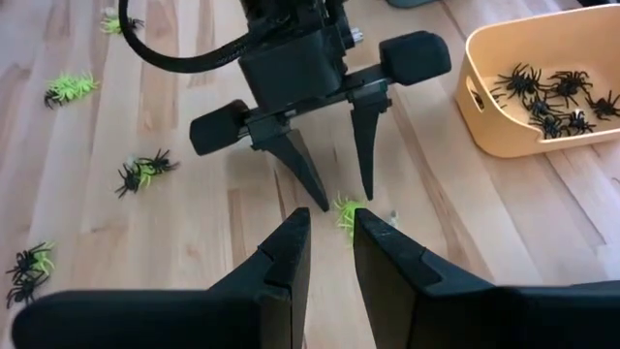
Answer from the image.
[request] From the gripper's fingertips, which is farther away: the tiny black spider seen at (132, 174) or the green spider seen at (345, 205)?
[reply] The tiny black spider.
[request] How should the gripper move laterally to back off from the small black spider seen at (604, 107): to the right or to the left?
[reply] Left.
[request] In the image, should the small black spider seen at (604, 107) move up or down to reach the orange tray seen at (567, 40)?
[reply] Up.
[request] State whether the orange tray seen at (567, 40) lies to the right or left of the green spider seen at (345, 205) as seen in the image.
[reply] Right.
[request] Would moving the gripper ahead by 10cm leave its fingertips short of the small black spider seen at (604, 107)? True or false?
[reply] True.
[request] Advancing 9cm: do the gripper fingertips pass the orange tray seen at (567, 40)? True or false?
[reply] False.
